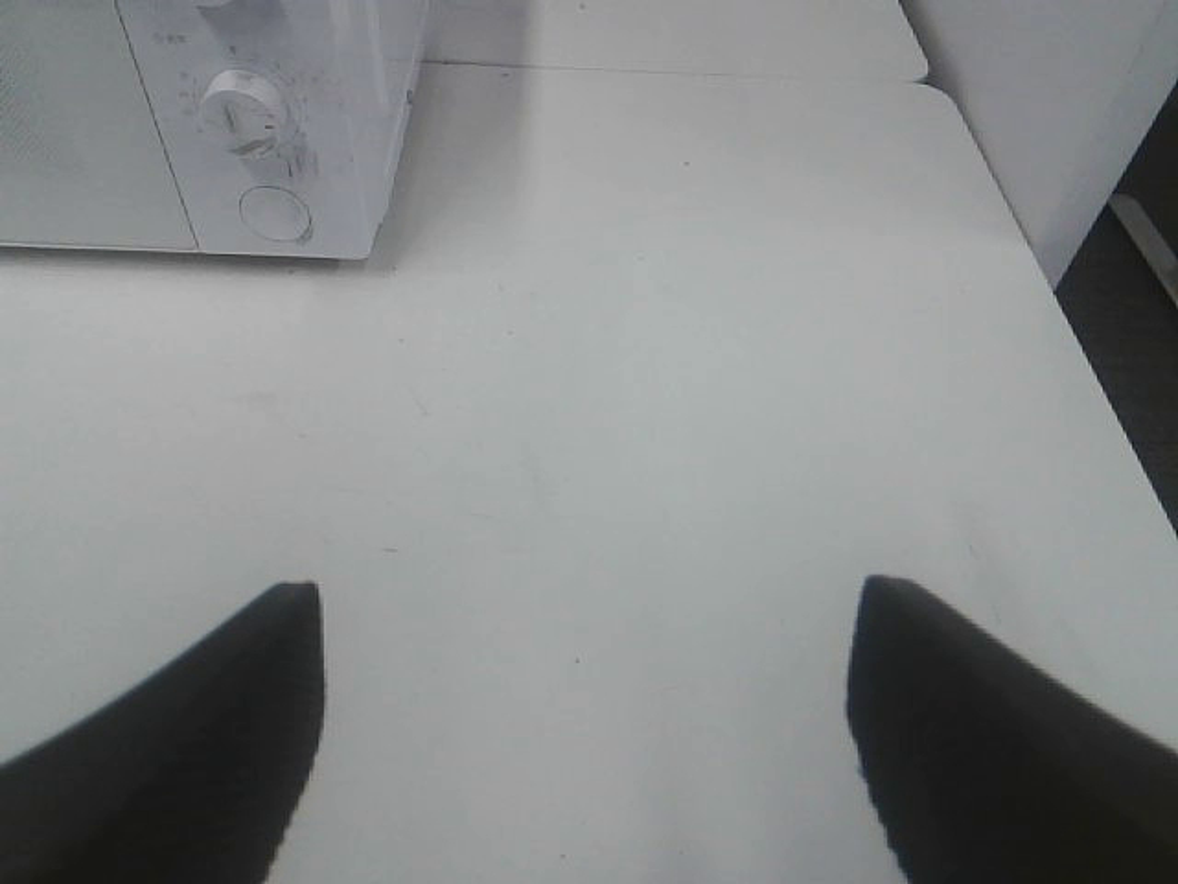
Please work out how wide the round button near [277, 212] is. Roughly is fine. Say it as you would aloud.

four centimetres

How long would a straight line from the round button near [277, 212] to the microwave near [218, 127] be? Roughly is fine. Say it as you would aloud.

six centimetres

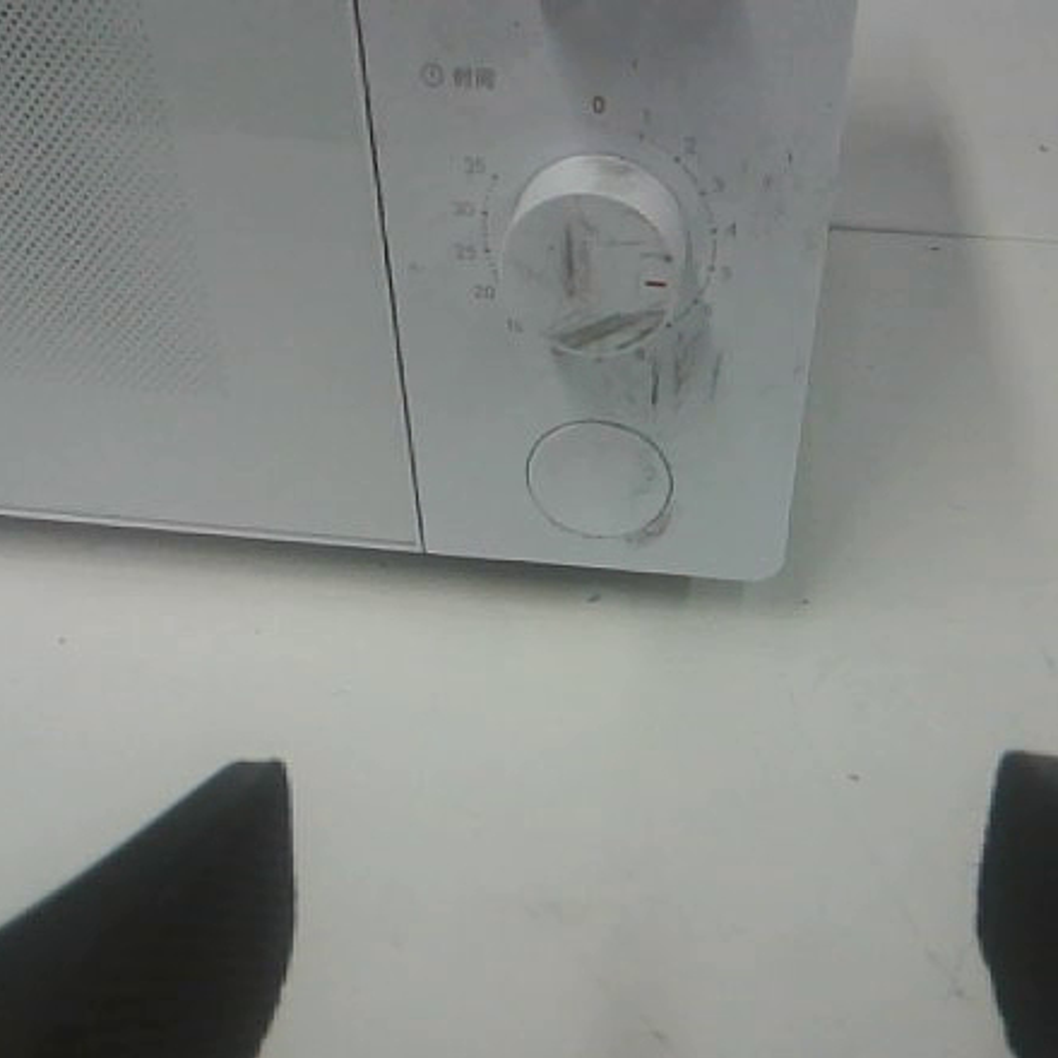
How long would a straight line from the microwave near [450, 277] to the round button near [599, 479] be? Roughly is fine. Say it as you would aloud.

six centimetres

